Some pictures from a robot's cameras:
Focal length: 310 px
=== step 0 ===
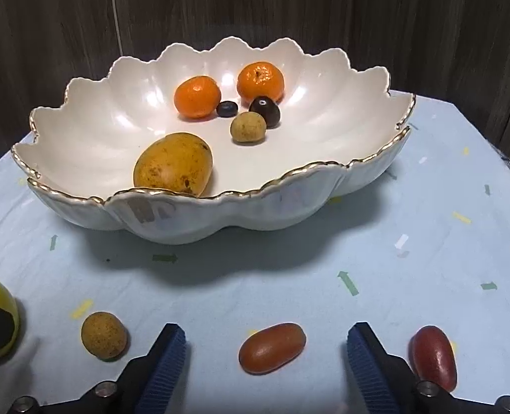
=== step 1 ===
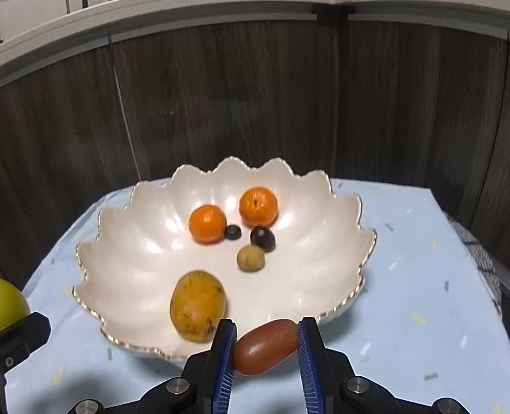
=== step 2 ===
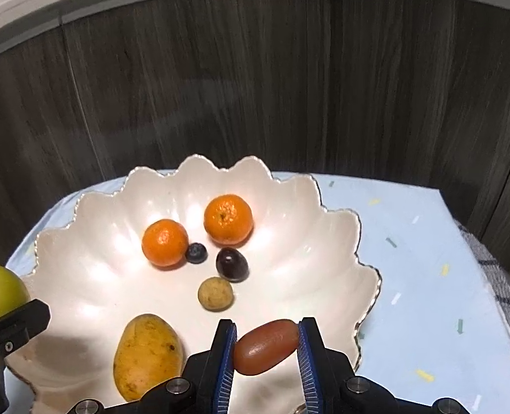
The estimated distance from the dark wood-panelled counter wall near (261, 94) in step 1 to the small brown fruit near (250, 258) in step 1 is 39.5 centimeters.
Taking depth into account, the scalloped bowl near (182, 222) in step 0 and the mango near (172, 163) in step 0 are 6.1 centimeters apart.
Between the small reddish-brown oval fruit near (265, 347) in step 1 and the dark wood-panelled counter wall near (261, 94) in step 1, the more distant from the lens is the dark wood-panelled counter wall.
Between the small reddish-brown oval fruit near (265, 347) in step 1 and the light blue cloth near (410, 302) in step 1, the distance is 21.8 centimeters.
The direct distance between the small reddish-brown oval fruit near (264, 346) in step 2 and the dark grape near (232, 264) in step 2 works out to 15.1 centimeters.
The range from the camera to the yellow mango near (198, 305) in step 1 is 23.6 centimeters.
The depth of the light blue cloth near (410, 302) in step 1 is 25.8 centimeters.
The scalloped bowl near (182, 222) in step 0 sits 12.1 centimeters from the camera.
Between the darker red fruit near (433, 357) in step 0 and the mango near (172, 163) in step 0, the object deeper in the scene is the mango.
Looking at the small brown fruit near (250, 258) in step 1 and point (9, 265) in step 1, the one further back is point (9, 265) in step 1.
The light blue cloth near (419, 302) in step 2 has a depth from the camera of 22.8 centimeters.
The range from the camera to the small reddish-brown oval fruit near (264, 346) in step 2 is 10.1 centimeters.
